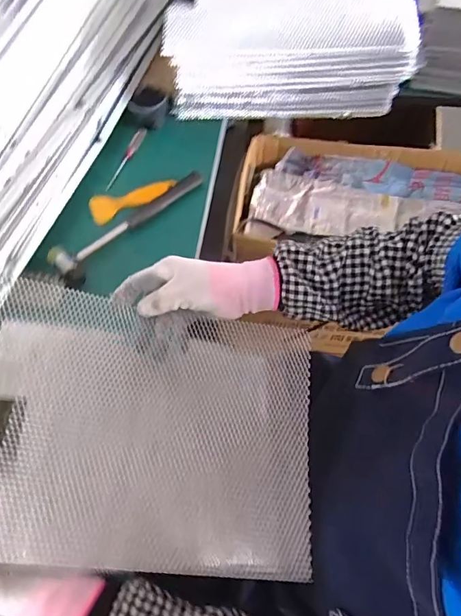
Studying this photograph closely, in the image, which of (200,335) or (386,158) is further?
(386,158)

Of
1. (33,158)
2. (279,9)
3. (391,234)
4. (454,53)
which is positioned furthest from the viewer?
(279,9)

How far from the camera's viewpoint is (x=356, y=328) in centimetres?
46.9

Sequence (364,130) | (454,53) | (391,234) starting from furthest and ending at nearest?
(364,130) > (454,53) > (391,234)

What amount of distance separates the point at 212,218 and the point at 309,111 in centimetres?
50.2

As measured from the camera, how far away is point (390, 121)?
846 mm

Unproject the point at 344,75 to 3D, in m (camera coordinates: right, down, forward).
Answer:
(0.156, -0.320, 0.627)

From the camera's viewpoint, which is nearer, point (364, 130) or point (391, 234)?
point (391, 234)

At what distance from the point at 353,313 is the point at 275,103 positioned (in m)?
0.379

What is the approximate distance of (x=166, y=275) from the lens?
44.0 centimetres

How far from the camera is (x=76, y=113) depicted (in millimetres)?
602

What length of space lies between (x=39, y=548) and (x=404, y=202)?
78.4 centimetres

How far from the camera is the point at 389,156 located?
81.3 centimetres

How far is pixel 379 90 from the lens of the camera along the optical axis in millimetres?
656

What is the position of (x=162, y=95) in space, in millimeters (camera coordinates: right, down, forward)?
(-111, -333, 694)

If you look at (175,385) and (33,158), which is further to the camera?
(33,158)

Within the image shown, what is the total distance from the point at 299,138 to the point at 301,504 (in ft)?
2.217

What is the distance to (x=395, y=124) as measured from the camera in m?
0.855

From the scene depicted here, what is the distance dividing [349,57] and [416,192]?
32.2cm

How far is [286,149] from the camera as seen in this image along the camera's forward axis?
2.840 feet

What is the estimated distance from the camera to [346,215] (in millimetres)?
810

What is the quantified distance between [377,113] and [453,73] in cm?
10.9

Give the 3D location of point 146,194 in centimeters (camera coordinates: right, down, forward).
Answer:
(-12.7, -16.4, 63.2)
